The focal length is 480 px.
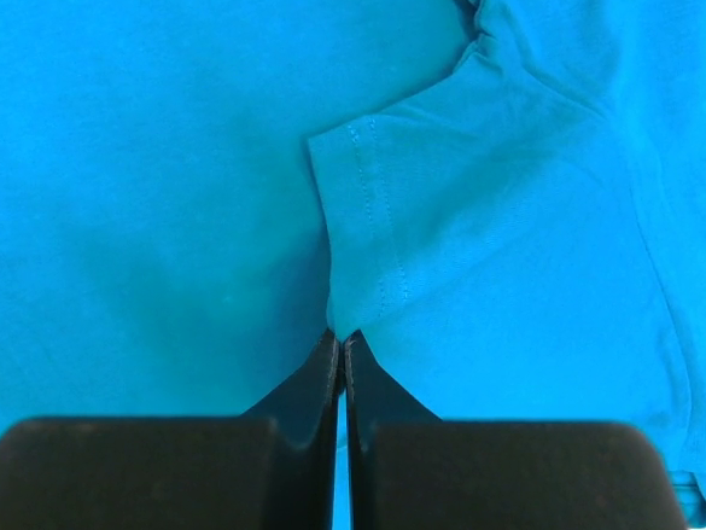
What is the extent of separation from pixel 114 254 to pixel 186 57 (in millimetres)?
70

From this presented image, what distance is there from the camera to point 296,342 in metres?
0.181

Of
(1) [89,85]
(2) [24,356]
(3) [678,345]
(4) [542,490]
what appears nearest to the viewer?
(4) [542,490]

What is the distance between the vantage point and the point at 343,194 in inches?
6.45

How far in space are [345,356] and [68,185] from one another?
11.0 cm

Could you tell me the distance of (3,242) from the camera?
15.5 cm

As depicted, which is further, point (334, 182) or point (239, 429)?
point (334, 182)

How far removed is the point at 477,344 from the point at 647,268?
7.6 centimetres

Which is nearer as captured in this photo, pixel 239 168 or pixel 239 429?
pixel 239 429

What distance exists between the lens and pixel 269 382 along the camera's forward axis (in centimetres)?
18.4

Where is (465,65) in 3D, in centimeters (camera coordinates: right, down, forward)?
(3.7, -6.6, 15.9)

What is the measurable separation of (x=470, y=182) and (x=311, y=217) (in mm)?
57

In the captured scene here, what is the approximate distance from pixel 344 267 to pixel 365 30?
78 mm

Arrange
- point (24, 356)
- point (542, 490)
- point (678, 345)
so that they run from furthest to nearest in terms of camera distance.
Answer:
point (678, 345), point (24, 356), point (542, 490)

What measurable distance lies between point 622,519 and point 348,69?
0.501 ft

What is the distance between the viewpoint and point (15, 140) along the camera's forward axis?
0.483ft

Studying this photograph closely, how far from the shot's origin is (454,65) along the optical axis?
16.2cm

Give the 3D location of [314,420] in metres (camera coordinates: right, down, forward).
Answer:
(-0.006, 0.025, 0.076)

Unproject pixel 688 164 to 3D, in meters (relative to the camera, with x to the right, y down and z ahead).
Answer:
(0.128, -0.038, 0.182)

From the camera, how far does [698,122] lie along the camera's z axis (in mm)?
178

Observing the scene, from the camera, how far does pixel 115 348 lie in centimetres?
17.1

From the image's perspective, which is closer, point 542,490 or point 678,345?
point 542,490

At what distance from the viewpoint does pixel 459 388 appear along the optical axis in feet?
0.599
